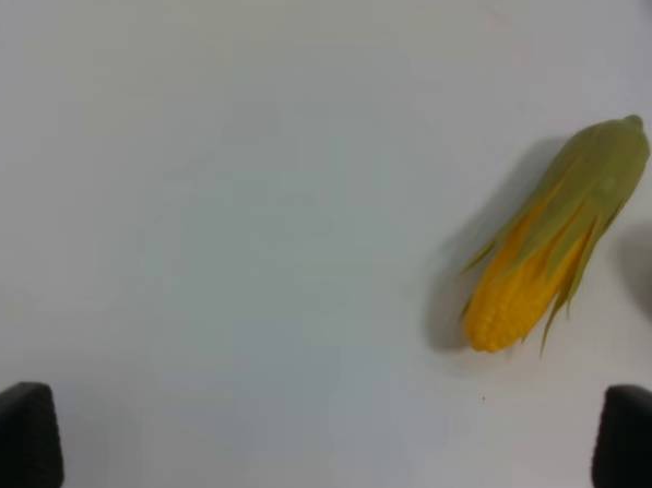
- L/R offset to the corn cob at pixel <554, 237>: 5.5 in right
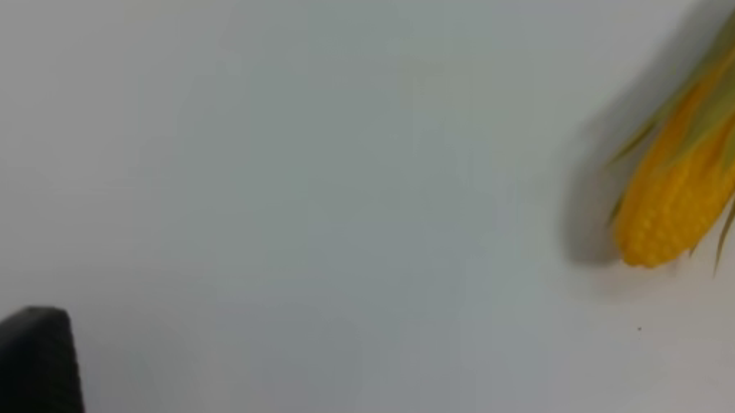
- L/R offset to the green husk at pixel <732, 137>: 5.4 in right
